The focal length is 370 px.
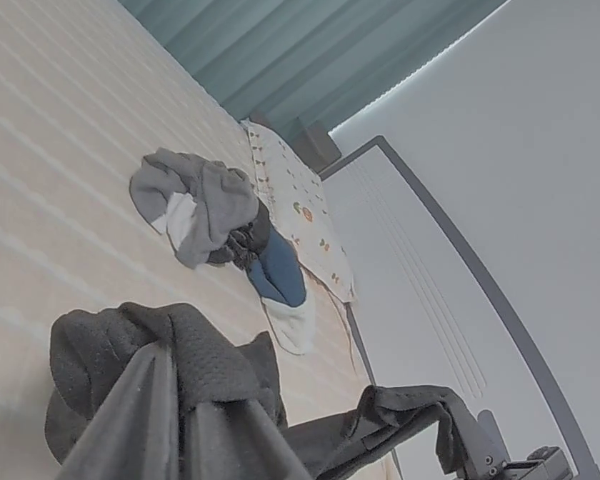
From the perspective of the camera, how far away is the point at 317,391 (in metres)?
0.808

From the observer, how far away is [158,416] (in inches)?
2.72

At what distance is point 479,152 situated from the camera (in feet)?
4.441

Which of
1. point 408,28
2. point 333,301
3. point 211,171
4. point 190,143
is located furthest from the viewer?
point 408,28

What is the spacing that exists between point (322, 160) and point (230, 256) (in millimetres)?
1183

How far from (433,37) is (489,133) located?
70.6 cm

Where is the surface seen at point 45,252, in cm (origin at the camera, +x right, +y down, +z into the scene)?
(-26.8, 2.4, 33.9)

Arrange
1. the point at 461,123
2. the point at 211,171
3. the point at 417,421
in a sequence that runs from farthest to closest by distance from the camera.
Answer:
the point at 461,123, the point at 211,171, the point at 417,421

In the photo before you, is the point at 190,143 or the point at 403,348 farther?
the point at 403,348

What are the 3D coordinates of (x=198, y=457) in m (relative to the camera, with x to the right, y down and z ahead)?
(-0.016, 0.041, 0.064)

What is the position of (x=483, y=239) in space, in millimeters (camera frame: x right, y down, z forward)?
(576, 15, 1179)

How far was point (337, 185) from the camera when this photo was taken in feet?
5.418

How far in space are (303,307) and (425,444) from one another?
0.540 meters

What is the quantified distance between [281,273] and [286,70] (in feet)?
4.053

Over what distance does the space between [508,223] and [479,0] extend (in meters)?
1.257

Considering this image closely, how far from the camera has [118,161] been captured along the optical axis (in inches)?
21.60

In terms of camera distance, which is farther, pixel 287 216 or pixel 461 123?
pixel 461 123

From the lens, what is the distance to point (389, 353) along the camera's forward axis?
1.125m

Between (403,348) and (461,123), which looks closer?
(403,348)

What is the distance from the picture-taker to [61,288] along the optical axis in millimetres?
341

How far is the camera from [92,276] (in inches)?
15.43

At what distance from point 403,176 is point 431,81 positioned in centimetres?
60.2

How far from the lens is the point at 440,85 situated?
166.7cm
